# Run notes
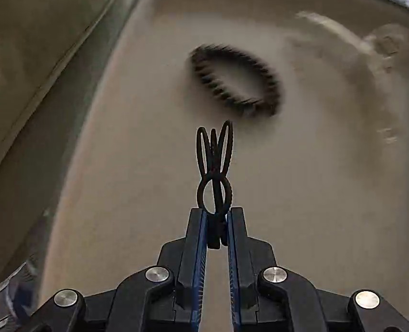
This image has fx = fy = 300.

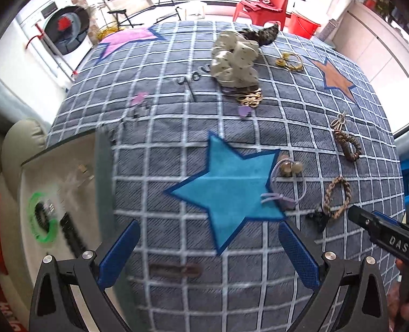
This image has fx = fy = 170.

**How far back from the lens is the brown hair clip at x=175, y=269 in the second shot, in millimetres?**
149mm

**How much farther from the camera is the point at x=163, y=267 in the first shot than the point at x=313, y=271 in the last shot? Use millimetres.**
32mm

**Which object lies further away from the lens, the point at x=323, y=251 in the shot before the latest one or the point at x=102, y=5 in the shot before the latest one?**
the point at x=102, y=5 in the shot before the latest one

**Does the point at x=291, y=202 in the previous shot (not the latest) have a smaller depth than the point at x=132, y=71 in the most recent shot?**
yep

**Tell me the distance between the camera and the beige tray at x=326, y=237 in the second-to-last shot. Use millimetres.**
165mm

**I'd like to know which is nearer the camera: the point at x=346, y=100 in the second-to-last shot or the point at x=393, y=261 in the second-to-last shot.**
the point at x=393, y=261 in the second-to-last shot

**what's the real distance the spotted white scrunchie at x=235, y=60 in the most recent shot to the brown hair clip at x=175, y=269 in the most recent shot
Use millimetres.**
255mm

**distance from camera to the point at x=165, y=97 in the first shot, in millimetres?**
188mm

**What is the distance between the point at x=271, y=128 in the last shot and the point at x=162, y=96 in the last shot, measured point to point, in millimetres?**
153mm

